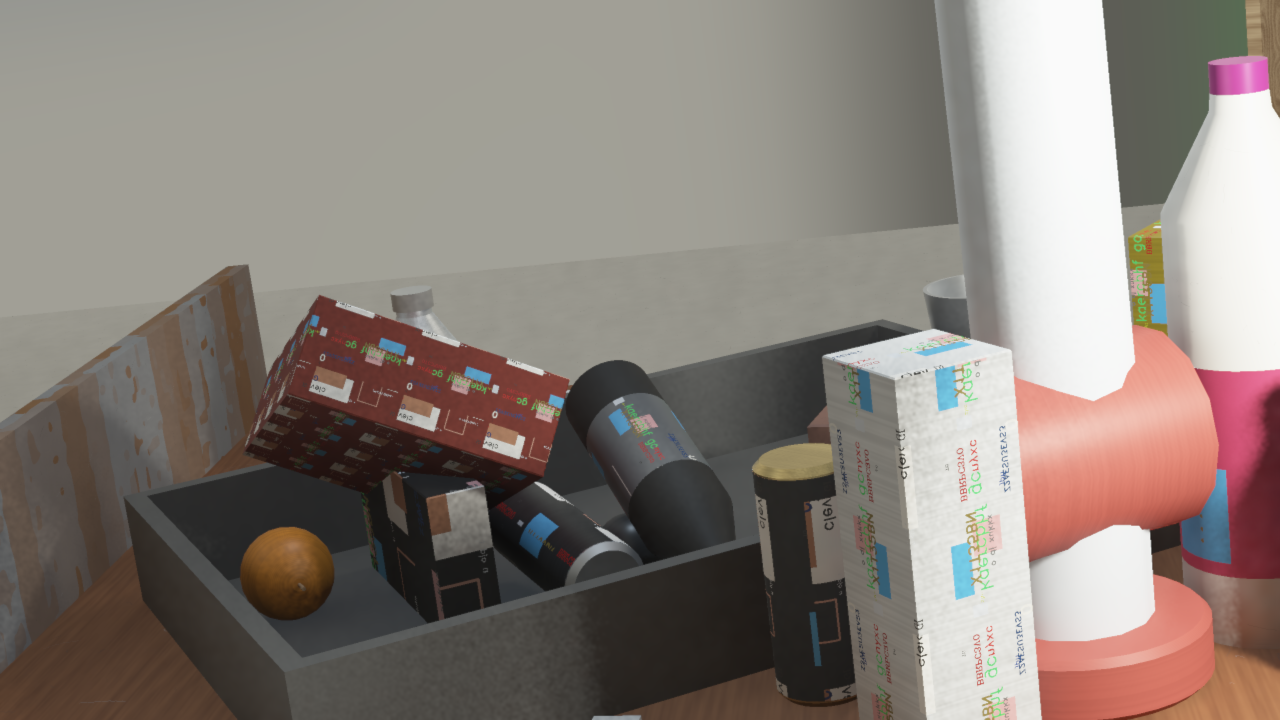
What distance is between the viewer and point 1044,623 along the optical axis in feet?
3.569

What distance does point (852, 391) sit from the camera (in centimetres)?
100.4

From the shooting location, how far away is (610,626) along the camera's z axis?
1141mm

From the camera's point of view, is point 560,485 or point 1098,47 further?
point 560,485

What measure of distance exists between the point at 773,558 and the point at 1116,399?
0.647 ft

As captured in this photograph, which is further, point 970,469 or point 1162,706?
point 1162,706

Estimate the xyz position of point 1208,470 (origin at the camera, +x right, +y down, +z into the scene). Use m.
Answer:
(0.290, 0.056, 1.076)

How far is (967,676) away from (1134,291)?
54.1 centimetres

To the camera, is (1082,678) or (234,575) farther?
(234,575)

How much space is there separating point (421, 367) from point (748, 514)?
32.0 cm

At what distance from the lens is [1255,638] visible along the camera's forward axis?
1.133 m

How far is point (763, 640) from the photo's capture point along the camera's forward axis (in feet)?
3.884

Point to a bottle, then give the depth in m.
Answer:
(649, 461), 1.293 m

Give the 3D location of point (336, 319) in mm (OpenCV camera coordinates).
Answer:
(-175, -23, 1217)

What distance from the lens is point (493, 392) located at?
4.055 ft

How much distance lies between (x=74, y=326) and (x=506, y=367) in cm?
485.6

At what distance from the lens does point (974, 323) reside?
3.543 feet

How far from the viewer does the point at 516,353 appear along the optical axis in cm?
488.5
